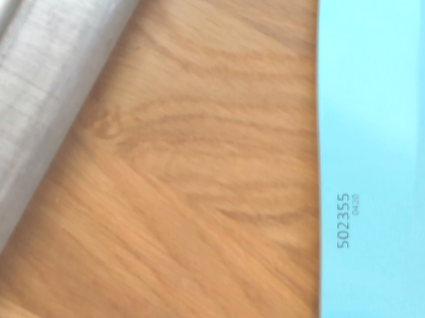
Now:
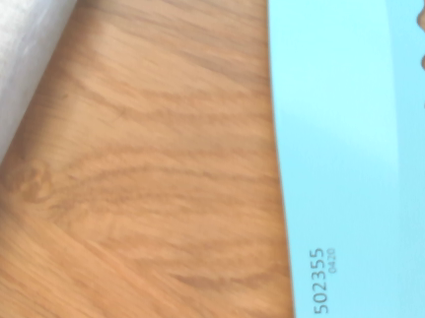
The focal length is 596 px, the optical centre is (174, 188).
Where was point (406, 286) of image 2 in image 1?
[416, 230]
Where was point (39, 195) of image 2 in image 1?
[109, 132]
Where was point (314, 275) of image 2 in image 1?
[339, 215]
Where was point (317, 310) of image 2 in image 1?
[339, 245]
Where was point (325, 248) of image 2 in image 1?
[351, 193]
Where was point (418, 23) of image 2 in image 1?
out of view
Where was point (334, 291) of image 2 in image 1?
[355, 230]
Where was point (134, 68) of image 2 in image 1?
[198, 28]
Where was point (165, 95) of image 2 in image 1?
[223, 54]
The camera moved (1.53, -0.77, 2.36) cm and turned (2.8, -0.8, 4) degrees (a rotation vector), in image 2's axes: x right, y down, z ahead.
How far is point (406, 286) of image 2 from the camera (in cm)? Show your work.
In image 1: (416, 230)
Lens distortion: small
Without the rotation = (416, 230) rotated by (-2.8, 0.8, -4) degrees = (430, 242)
Shift in y = 242 - 286 = -44 px
Pixels from centre = 242 - 188 = 54 px
Depth = (focal length * move down - pixels from centre * move ahead) / shift = (596 * (-0.77) - 54 * 2.36) / (-44) = (-458.92 - 127.44) / (-44) = -586.36 / (-44) = 13.3 cm
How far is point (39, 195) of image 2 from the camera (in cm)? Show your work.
In image 1: (109, 132)
Lens distortion: small
Without the rotation = (109, 132) rotated by (-2.8, 0.8, -4) degrees = (115, 166)
Shift in x = 115 - 39 = 76 px
Pixels from centre = 115 - 174 = -59 px
Depth = (focal length * move right - pixels from centre * move ahead) / shift = (596 * 1.53 - (-59) * 2.36) / 76 = (911.88 - (-139.24)) / 76 = 1051.12 / 76 = 13.8 cm
